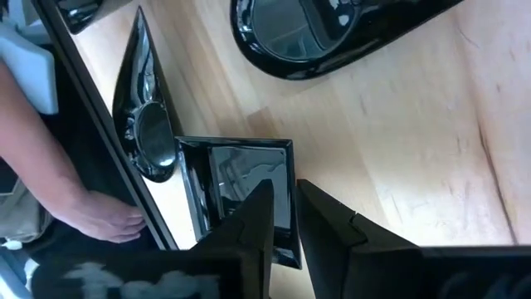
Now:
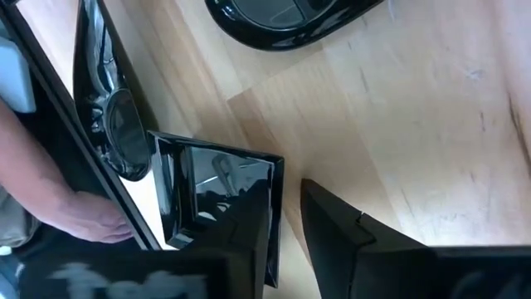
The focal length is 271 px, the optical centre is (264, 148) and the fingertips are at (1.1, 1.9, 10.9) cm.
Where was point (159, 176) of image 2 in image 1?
[185, 177]
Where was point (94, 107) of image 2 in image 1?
[129, 116]
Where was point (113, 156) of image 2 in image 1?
[140, 160]
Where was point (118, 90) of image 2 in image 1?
[151, 102]
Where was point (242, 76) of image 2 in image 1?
[261, 97]
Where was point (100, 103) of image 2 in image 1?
[134, 113]
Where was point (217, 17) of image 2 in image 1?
[243, 48]
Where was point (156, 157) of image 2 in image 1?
[181, 159]
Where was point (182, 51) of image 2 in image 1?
[209, 72]
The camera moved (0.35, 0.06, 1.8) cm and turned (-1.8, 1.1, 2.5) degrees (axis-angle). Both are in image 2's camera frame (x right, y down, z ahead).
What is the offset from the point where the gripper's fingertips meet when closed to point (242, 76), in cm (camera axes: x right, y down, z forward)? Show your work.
In image 1: (261, 97)
Lens distortion: small
Without the rotation = (261, 97) rotated by (1.8, -1.1, -2.5) degrees = (253, 88)
Disparity in y = 88 - 76 = 12 px
Pixels from centre = 88 - 148 = -60 px
Depth = (focal length * move down - pixels from centre * move ahead) / disparity = (271 * 0.06 - (-60) * 1.8) / 12 = (16.26 - (-108)) / 12 = 124.26 / 12 = 10.4 cm
Right of the camera = (x - centre x) * depth / focal length = (242 - 264) * 10.4 / 271 = -0.8 cm
Down from the camera = (y - centre y) * depth / focal length = (76 - 148) * 10.4 / 271 = -2.8 cm
From the fingertips = (right, down, depth) - fingertips = (-0.8, -2.8, 10.4) - (1.1, 1.9, 10.9) = (-1.9, -4.7, -0.5) cm
If I closed now, would that point be between the fingertips? no
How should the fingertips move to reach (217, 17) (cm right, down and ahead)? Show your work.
In image 1: (243, 48)
Lens distortion: small
Without the rotation = (243, 48) rotated by (1.8, -1.1, -2.5) degrees = (233, 39)
Disparity in y = 39 - 17 = 22 px
Pixels from centre = 39 - 148 = -109 px
Depth = (focal length * move down - pixels from centre * move ahead) / disparity = (271 * 0.06 - (-109) * 1.8) / 22 = (16.26 - (-196.2)) / 22 = 212.46 / 22 = 9.7 cm
Right of the camera = (x - centre x) * depth / focal length = (217 - 264) * 9.7 / 271 = -1.7 cm
Down from the camera = (y - centre y) * depth / focal length = (17 - 148) * 9.7 / 271 = -4.7 cm
From the fingertips = (right, down, depth) - fingertips = (-1.7, -4.7, 9.7) - (1.1, 1.9, 10.9) = (-2.8, -6.6, -1.2) cm
If I closed now, would that point be between the fingertips? no
